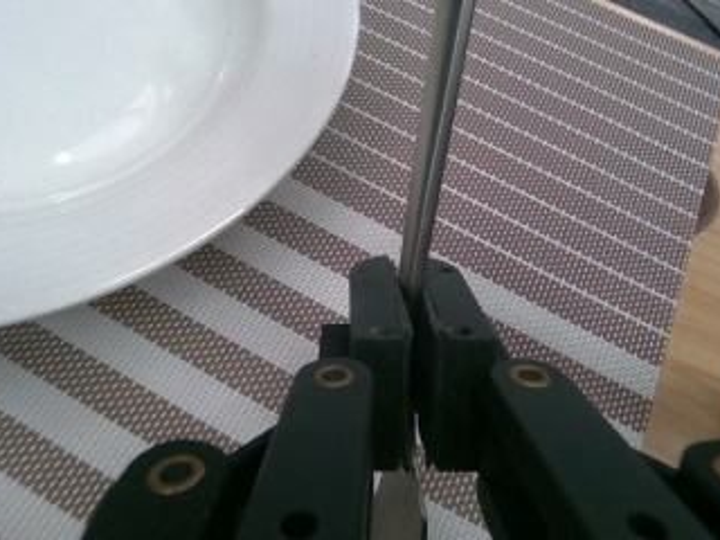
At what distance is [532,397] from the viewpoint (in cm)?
6.6

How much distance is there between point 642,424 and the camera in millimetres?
147

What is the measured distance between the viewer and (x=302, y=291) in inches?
5.91

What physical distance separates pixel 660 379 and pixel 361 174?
11.7 cm

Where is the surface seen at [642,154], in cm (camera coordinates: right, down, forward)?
(10.8, -4.4, 18.7)

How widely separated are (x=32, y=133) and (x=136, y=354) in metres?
0.08

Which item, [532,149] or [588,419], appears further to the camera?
[532,149]

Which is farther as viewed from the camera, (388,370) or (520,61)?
(520,61)

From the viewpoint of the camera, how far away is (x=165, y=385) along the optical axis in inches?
5.31

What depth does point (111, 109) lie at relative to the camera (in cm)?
16.2

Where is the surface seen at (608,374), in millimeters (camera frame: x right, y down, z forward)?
(77, 32, 151)

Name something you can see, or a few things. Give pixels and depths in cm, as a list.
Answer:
- white deep plate (50,136): 15.5 cm
- grey-and-white striped placemat (577,169): 18.0 cm

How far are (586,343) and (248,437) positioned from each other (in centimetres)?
10.6

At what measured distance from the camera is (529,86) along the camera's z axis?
193 mm

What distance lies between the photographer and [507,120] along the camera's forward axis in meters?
0.18

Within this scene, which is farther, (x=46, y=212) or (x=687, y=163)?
(x=687, y=163)

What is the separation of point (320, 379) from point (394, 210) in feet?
0.34

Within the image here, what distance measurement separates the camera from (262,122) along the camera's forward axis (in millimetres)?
133
